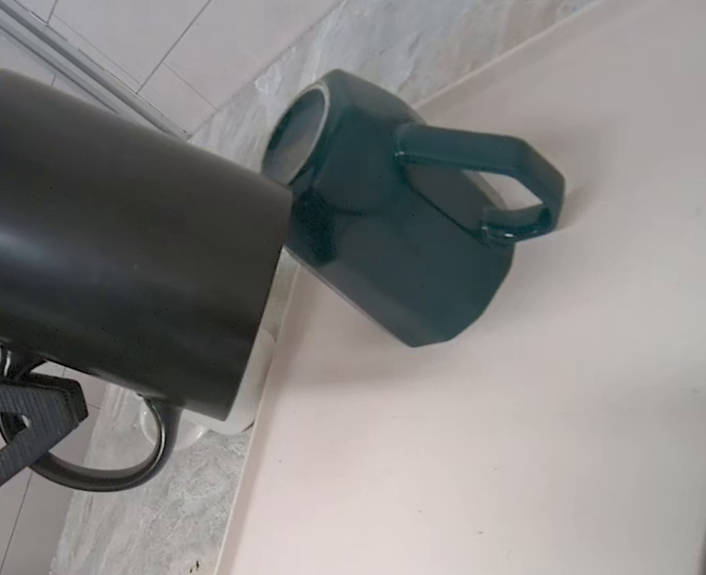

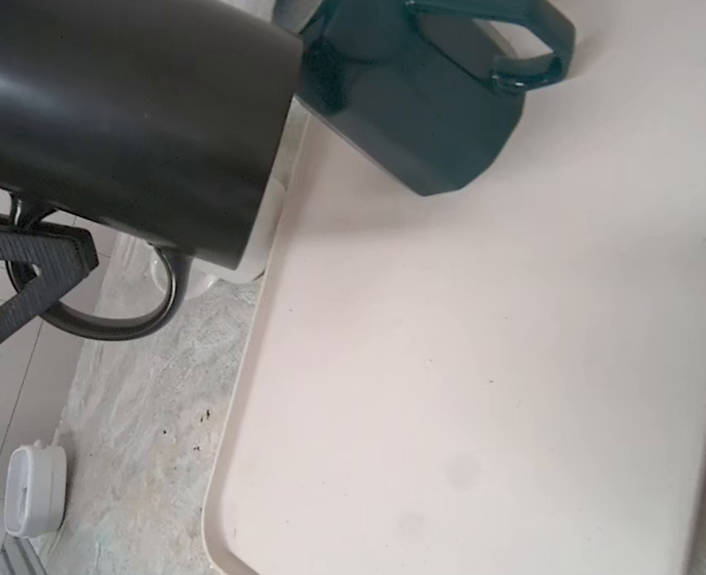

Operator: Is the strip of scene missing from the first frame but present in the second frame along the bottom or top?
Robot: bottom
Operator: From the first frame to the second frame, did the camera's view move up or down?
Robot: down
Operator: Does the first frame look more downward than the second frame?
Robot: no
